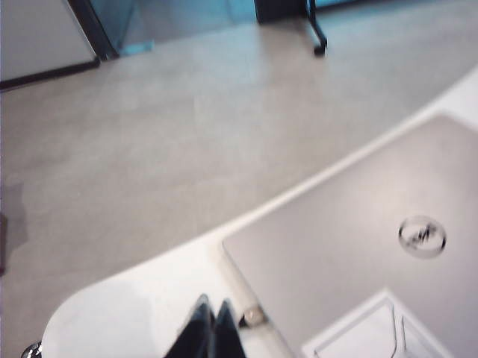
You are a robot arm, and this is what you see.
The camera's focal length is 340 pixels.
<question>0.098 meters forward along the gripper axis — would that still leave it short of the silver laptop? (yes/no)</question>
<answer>Yes.</answer>
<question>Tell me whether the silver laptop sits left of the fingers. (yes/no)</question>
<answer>No.</answer>
